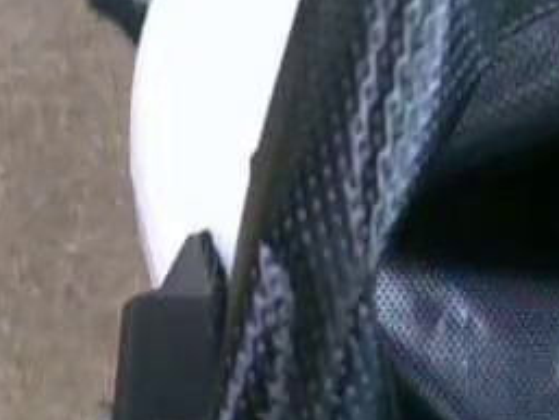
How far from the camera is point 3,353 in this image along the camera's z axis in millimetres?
374

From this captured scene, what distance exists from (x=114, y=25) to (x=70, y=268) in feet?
0.442

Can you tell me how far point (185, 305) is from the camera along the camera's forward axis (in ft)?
0.381

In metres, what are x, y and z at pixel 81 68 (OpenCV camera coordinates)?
(-0.129, -0.069, 0.449)

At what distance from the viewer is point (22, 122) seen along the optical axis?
0.417 m

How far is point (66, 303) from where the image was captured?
402mm

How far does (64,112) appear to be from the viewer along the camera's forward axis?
43.4 cm

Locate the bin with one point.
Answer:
(203, 79)

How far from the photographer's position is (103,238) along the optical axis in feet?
1.398

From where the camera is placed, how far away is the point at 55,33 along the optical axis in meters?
0.444

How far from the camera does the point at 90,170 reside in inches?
17.07

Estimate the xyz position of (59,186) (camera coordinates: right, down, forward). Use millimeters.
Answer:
(-135, -11, 420)
